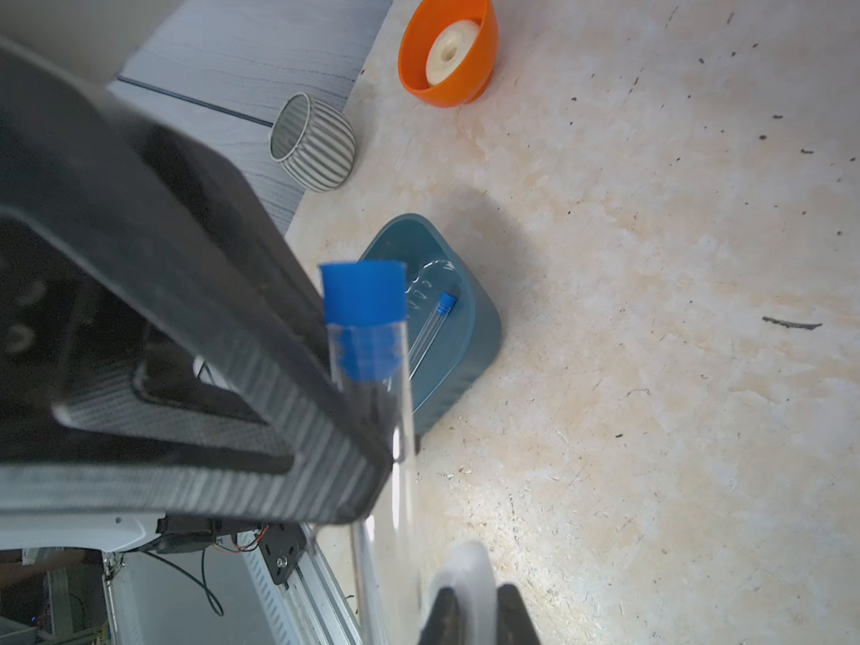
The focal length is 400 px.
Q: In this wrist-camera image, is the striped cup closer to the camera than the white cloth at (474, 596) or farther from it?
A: Farther
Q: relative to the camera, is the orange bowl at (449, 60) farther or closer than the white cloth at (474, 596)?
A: Farther
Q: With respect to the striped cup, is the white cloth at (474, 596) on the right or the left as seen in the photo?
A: Right
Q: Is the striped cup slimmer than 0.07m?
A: Nope
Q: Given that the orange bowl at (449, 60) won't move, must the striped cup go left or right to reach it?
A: Right
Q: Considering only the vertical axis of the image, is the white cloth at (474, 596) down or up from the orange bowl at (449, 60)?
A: Down
